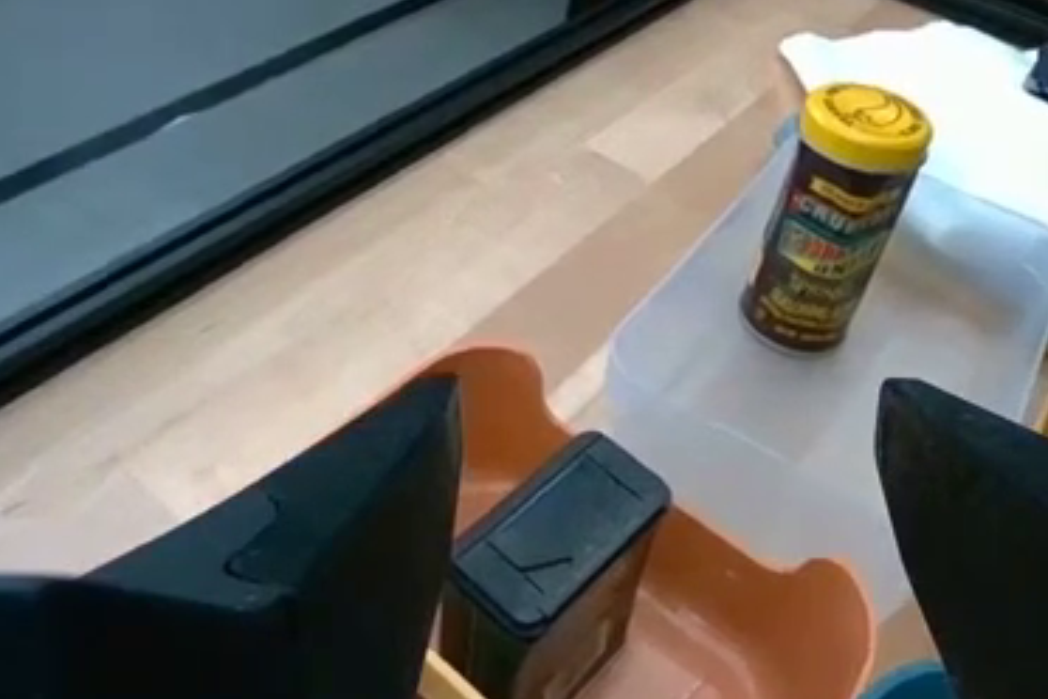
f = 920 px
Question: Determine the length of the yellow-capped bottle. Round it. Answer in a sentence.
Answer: At full length, the yellow-capped bottle measures close to 12 centimetres.

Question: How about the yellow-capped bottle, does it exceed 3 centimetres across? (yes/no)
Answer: yes

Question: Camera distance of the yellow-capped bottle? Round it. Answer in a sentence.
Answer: The yellow-capped bottle lies at roughly 35 centimetres from the camera.

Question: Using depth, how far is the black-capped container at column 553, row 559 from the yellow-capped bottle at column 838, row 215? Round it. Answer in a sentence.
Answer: In the real scene, the black-capped container and the yellow-capped bottle are separated by 19 centimetres, point to point.

